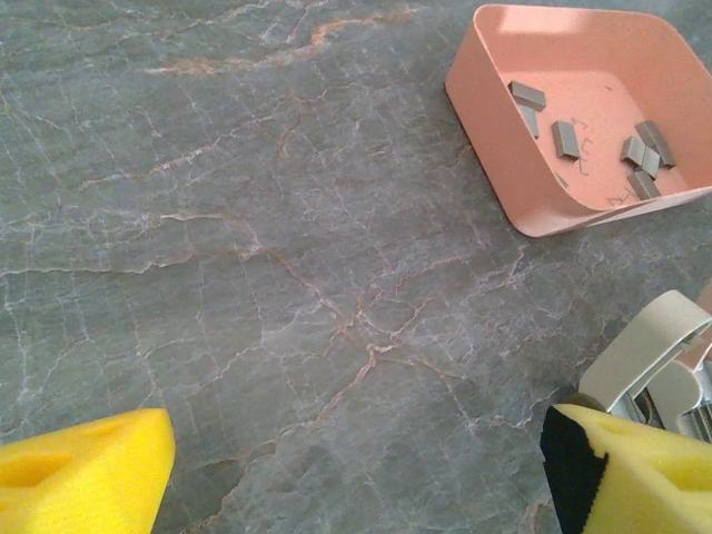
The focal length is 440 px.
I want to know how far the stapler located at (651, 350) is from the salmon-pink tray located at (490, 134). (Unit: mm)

roughly 131 mm

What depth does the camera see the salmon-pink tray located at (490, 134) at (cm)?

Somewhere near 23.4 cm.

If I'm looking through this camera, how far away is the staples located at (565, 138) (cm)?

Around 27.4 cm.

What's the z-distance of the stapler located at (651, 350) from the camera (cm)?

The stapler located at (651, 350) sits about 16.3 cm away.

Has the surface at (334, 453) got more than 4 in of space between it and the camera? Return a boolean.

True

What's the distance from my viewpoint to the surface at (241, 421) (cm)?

It's about 16.0 cm away.

